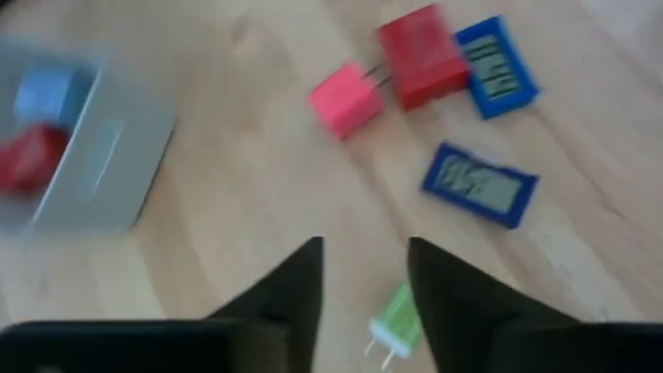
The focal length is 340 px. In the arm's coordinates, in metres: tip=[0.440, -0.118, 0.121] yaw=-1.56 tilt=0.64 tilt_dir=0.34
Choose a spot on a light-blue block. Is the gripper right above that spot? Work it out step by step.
Light-blue block: at (41, 93)
Spot straight below the gripper: (393, 261)
Error right in the picture ≈ -0.291 m
Error up in the picture ≈ 0.145 m
Picture right, in the arm's axes = (cos(yaw), sin(yaw)) = (cos(-1.56), sin(-1.56)) = (0.011, -1.000)
Picture up, in the arm's axes = (-sin(yaw), cos(yaw)) = (1.000, 0.011)
Move = error right × picture right + error up × picture up = -0.291 × (0.011, -1.000) + 0.145 × (1.000, 0.011) = (0.142, 0.293) m
Goal = tip + move = (0.440, -0.118) + (0.142, 0.293) = (0.582, 0.175) m
Length of the move = √(0.142² + 0.293²) = 0.326 m
Lined up (within 0.02 m)? 0.326 ≥ 0.02, so no
